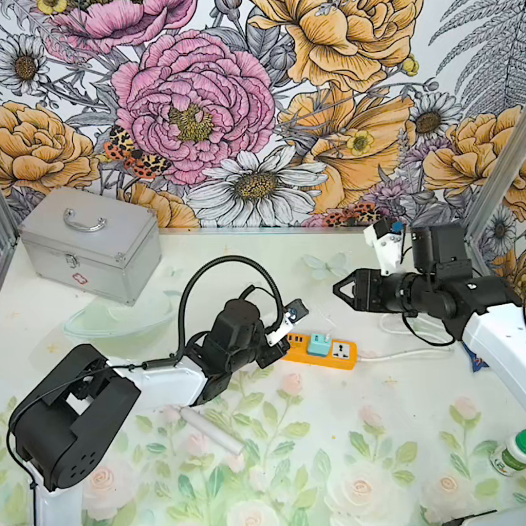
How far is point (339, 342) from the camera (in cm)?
99.9
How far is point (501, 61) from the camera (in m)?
0.94
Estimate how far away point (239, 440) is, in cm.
89.3
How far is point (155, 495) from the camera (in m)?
0.83
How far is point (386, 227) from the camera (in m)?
0.74
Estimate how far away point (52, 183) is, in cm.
114.8
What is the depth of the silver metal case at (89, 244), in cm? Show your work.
True size ≈ 20.6 cm
Edge pixels: (81, 290), (97, 199)
Size in pixels = √((97 - 81)² + (290 - 199)²) = 92 px
Focal length ≈ 490 px
Depth = focal length · true size / size in pixels = 490 · 20.6 / 92 = 109.7 cm
